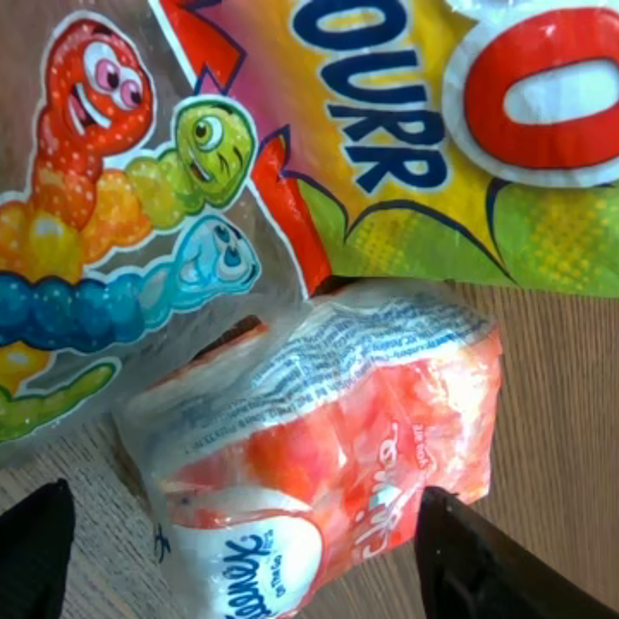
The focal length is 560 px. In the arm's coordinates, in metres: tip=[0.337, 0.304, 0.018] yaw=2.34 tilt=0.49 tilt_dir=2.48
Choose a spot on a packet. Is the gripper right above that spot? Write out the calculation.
Packet: pixel (293, 439)
Going straight down, the gripper lands at: (243, 512)
Offset right in the image ~ 0.006 m
Offset up in the image ~ 0.016 m
Image right, in the arm's axes = (cos(yaw), sin(yaw)) = (cos(2.34), sin(2.34)) = (-0.696, 0.718)
Image up, in the arm's axes = (-sin(yaw), cos(yaw)) = (-0.718, -0.696)
Move = offset right * image right + offset up * image up = 0.006 * (-0.696, 0.718) + 0.016 * (-0.718, -0.696) = (-0.016, -0.007) m
Goal = tip + move = (0.337, 0.304) + (-0.016, -0.007) = (0.321, 0.297) m
Length of the move = sqrt((-0.016)**2 + (-0.007)**2) = 0.017 m
Lined up (within 0.02 m)? 0.017 < 0.02, so yes
